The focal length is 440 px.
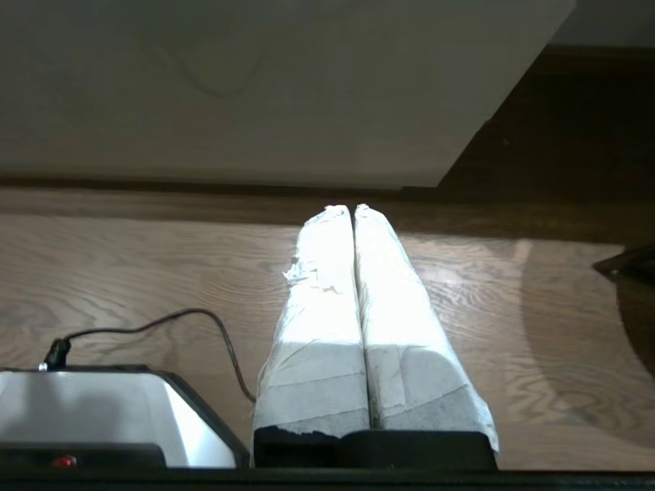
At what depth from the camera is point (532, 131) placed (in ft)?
3.204

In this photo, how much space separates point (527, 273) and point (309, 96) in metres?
0.589

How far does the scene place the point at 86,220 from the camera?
2.960 ft

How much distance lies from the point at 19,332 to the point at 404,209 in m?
0.810

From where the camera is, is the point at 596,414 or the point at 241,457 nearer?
the point at 241,457

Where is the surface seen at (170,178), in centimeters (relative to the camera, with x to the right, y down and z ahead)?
(-30.4, -13.1, 84.7)

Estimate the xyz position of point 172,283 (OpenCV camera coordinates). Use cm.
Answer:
(-30.9, 7.5, 87.4)

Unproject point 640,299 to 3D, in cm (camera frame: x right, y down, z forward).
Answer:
(62.5, 10.7, 89.7)

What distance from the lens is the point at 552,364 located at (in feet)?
2.819

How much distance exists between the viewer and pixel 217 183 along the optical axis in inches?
34.41

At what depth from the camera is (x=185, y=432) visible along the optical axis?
1.880 feet

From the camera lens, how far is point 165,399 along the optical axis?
58.2cm

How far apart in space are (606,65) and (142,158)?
1025mm

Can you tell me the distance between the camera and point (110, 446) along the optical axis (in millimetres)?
563

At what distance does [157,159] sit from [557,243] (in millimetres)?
797

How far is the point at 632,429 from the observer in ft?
2.744

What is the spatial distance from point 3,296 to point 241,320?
484 mm

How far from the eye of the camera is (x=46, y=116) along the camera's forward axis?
64.1 centimetres

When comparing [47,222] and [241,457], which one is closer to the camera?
[241,457]

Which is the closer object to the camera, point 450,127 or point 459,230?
point 450,127

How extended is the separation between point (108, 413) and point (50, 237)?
488 millimetres
